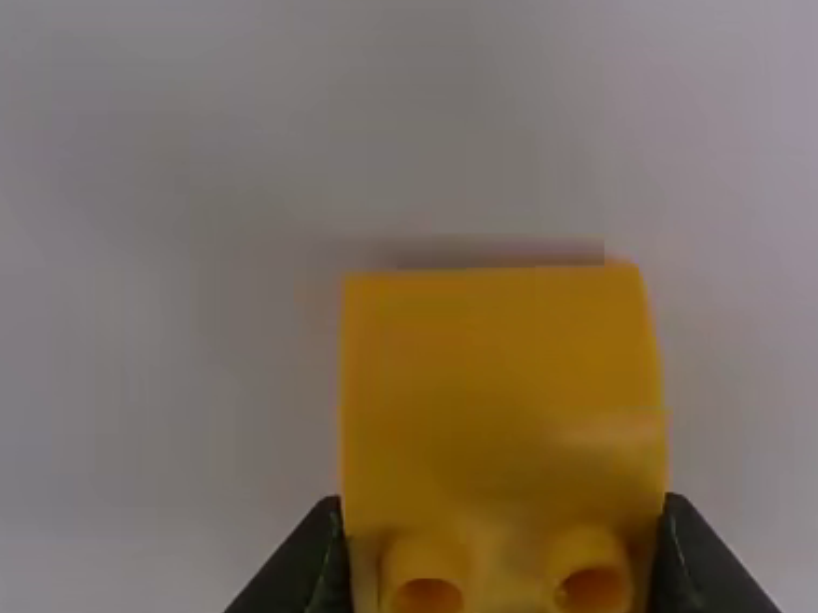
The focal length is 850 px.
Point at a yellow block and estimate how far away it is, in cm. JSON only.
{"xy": [501, 396], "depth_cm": 8.2}
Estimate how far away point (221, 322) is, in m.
0.10
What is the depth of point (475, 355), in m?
0.08
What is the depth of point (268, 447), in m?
0.11
